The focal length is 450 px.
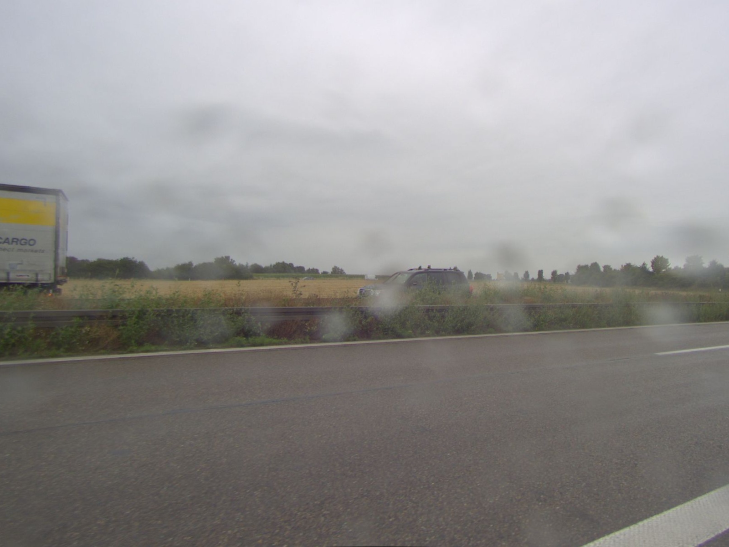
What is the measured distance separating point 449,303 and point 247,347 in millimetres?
5685

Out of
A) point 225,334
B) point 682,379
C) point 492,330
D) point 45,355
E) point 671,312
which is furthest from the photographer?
point 671,312

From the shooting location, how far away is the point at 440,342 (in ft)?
32.6

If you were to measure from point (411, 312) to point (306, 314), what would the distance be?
8.92ft

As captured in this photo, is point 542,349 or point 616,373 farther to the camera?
point 542,349

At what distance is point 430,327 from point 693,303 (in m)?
13.8

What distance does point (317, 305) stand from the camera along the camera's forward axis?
1063 centimetres

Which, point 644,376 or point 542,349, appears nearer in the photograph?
point 644,376

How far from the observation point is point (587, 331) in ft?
41.5

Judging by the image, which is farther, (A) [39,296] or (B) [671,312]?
(B) [671,312]

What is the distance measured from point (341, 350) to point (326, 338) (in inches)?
65.5

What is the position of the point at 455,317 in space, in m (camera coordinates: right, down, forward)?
(2.52, 1.16, 12.26)

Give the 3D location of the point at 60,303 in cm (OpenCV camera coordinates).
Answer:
(-590, 56, 894)

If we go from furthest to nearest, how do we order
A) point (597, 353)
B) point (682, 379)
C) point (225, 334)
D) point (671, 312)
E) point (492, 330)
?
point (671, 312) > point (492, 330) > point (225, 334) > point (597, 353) > point (682, 379)

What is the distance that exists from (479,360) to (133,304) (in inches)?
263

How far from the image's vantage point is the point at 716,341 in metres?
10.7

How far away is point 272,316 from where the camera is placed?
33.5ft

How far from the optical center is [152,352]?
343 inches

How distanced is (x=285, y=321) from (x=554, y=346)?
237 inches

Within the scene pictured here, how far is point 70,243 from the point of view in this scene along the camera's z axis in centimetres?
1511

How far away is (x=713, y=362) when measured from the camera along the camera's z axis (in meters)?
8.10

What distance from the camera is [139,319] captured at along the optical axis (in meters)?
8.83

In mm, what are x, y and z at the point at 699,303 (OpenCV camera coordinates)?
(14313, 1256, 18661)
